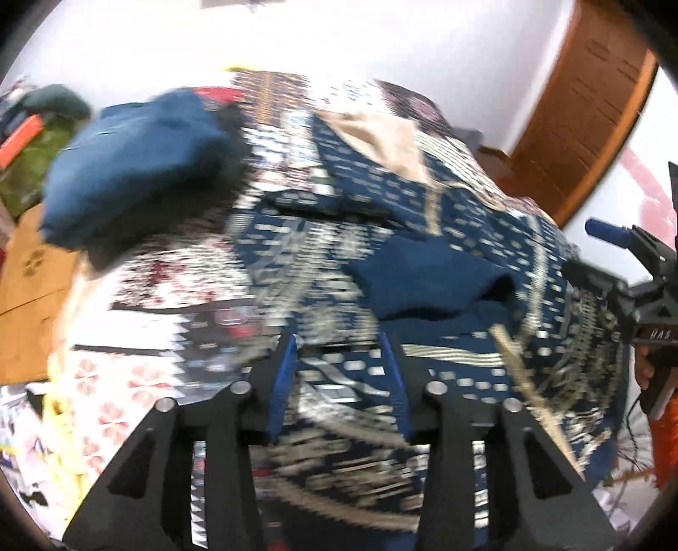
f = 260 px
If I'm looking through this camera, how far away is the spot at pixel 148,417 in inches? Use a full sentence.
The spot at pixel 148,417 sits 2.1 in from the camera.
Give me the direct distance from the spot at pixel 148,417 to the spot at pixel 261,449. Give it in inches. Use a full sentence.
The actual distance between the spot at pixel 148,417 and the spot at pixel 261,449 is close to 4.5 in.
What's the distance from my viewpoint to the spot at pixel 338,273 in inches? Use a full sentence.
The camera sees the spot at pixel 338,273 at a depth of 9.3 in.
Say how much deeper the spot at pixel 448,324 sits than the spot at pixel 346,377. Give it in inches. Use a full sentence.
Behind the spot at pixel 346,377, at a greater camera distance, sits the spot at pixel 448,324, by 1.7 in.
